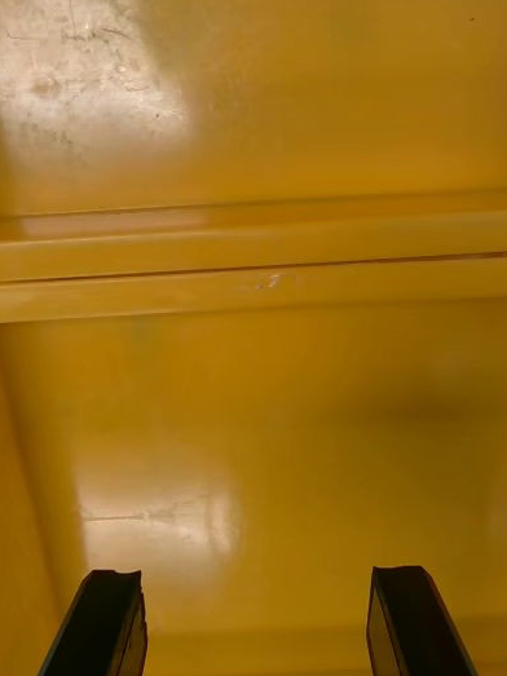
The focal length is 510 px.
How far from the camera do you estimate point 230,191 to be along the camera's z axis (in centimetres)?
24.2

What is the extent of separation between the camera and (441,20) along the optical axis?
0.220 meters

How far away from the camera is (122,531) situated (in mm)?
303

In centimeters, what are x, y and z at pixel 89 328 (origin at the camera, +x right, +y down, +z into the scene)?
(-8.4, -0.5, 26.4)

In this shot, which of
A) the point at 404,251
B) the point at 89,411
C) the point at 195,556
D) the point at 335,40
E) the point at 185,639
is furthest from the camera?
the point at 185,639

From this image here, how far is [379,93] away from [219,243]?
0.363ft

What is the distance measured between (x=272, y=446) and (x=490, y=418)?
0.122 metres

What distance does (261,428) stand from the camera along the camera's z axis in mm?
280

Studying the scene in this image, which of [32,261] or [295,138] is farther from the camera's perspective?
[295,138]

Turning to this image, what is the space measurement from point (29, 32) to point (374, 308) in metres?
0.201

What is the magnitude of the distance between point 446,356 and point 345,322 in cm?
5.7

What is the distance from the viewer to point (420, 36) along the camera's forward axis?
222 millimetres

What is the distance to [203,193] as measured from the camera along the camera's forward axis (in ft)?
0.796

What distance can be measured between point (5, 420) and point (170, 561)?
5.07 inches

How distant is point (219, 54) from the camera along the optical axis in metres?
0.225

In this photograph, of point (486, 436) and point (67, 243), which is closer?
point (67, 243)

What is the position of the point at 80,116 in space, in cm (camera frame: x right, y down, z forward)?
(-7.9, -10.1, 23.3)

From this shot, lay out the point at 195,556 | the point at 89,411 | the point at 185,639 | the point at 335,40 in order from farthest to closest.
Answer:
the point at 185,639 → the point at 195,556 → the point at 89,411 → the point at 335,40

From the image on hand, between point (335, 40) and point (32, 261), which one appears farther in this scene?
point (335, 40)

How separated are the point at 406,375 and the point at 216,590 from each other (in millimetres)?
180

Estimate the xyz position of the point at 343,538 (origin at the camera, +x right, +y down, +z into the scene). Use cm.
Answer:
(5.4, 12.1, 30.2)

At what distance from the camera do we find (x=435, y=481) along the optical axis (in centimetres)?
28.9

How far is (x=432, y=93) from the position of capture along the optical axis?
8.99 inches
